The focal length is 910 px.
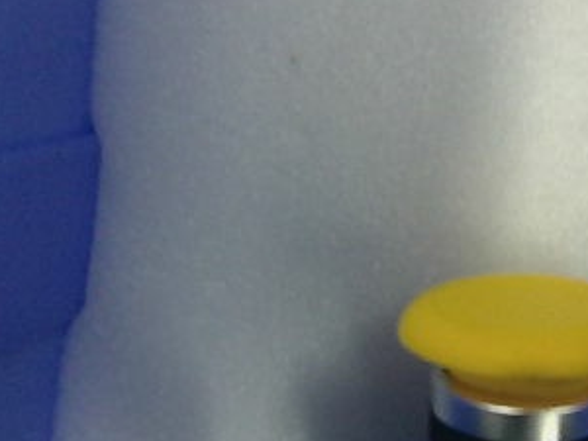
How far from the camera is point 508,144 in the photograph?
162 millimetres

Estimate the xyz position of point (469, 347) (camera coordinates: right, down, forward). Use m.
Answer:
(0.030, 0.022, 0.152)

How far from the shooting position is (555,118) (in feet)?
0.524

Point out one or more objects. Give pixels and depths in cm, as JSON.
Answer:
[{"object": "yellow button", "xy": [524, 332], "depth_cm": 15.3}, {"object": "white liner", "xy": [359, 65], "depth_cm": 16.4}]

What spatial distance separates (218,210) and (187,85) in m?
0.024

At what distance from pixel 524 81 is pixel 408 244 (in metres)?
0.037

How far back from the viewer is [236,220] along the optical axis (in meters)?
0.173

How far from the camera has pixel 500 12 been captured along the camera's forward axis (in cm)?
15.8

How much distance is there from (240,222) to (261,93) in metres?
0.024

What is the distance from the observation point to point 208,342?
17.8 cm

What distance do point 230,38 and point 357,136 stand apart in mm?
29

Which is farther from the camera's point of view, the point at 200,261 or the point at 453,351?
the point at 200,261

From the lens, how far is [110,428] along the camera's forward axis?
0.184 m

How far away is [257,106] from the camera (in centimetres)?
16.9

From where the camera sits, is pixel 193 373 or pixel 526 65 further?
pixel 193 373

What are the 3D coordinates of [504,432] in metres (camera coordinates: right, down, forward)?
(0.033, 0.034, 0.141)

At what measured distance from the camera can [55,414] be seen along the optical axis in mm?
184
